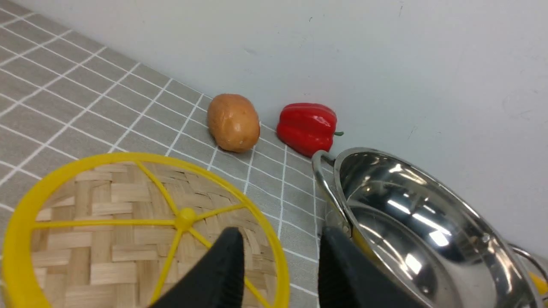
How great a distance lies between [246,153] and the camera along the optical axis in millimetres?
495

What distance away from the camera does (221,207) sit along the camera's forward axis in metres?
0.349

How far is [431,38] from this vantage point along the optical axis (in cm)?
52.8

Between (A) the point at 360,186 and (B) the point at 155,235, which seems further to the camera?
(A) the point at 360,186

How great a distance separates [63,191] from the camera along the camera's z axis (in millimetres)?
291

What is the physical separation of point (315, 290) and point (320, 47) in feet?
1.067

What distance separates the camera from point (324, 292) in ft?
0.358

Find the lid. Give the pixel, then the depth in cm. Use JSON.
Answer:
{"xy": [107, 222], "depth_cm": 27.7}

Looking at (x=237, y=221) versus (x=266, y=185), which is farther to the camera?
(x=266, y=185)

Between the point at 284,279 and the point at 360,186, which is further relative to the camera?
the point at 360,186

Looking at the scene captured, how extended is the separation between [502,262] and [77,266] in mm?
464

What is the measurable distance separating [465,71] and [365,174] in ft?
0.705

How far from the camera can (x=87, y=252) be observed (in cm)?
25.7

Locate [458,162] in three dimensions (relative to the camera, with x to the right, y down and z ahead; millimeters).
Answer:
(295, 6, 628)

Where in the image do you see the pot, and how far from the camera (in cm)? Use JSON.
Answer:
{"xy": [428, 222], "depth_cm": 52.4}

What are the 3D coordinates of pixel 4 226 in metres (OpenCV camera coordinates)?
(-0.187, 0.047, 0.267)

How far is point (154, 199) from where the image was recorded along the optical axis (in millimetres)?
312

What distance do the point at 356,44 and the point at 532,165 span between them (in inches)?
14.19

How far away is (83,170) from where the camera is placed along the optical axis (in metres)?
0.319
